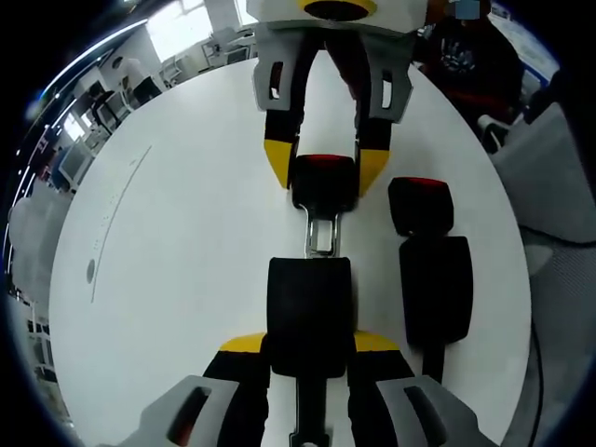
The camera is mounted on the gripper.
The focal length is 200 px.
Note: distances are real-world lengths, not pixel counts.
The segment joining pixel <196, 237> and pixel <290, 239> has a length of 89 mm.
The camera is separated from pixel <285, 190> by 170 mm.
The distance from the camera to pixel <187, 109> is 286 mm.
